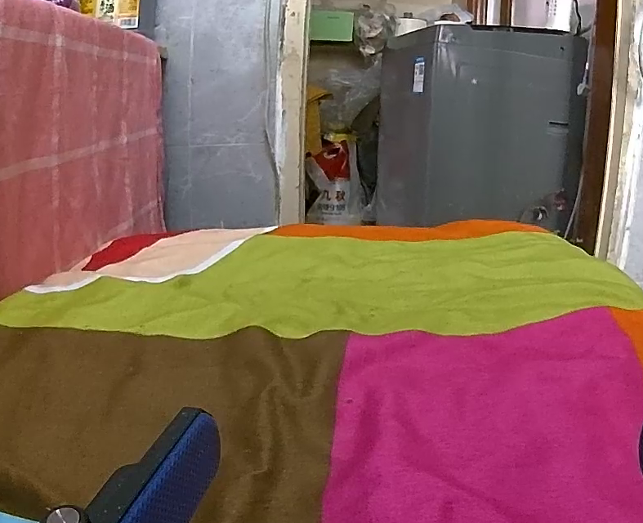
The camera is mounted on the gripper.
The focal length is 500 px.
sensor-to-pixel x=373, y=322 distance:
317 millimetres
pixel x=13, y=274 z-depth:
351 millimetres
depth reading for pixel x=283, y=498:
178 millimetres
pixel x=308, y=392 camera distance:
237 millimetres
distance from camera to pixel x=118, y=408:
225 millimetres
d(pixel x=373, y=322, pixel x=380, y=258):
134 millimetres
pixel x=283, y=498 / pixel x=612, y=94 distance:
1088 millimetres
